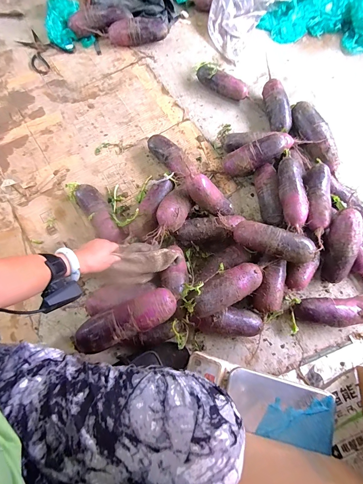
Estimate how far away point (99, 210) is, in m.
0.698
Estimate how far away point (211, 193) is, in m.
0.655
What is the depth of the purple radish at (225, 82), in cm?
87.4
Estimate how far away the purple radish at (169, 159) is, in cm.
77.8
